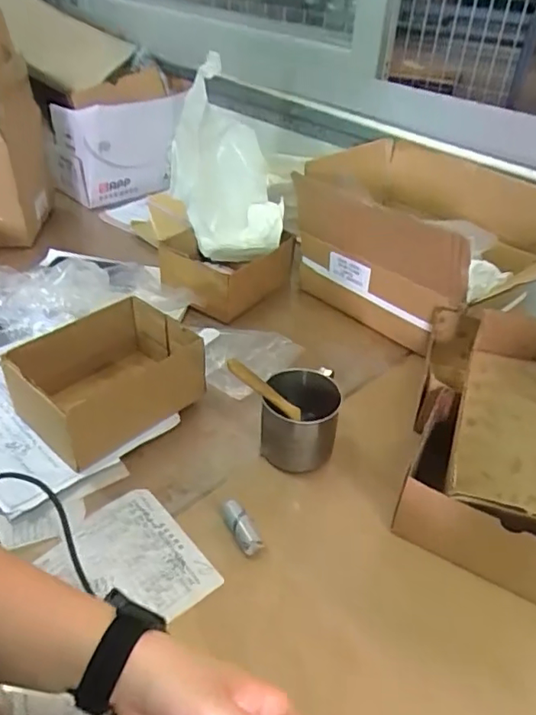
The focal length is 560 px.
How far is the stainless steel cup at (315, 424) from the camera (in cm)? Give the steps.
Opposite edges: (300, 368), (300, 473)
Actual size ≈ 12.3 cm
Size in pixels = 473 - 368 = 105 px
Depth = focal length * actual size / size in pixels = 560 * 12.3 / 105 = 65.6 cm
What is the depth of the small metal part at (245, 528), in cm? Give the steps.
Opposite edges: (226, 501), (256, 554)
Actual size ≈ 6.2 cm
Size in pixels = sqrt((256 - 226)^2 + (554 - 501)^2) = 61 px
Depth = focal length * actual size / size in pixels = 560 * 6.2 / 61 = 56.9 cm
